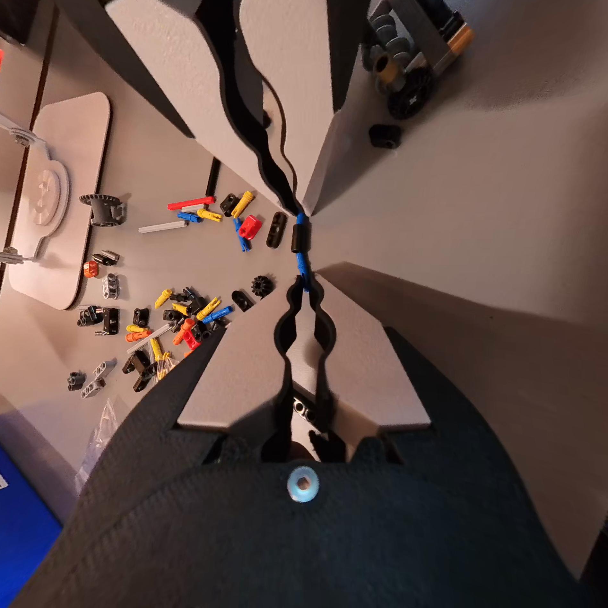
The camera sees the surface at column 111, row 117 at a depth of 0.258 meters.
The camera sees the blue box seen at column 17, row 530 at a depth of 0.233 meters.
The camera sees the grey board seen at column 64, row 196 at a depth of 0.272 meters.
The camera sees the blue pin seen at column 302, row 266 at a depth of 0.152 meters.
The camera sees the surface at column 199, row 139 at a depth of 0.109 meters.
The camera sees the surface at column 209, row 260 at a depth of 0.190 meters.
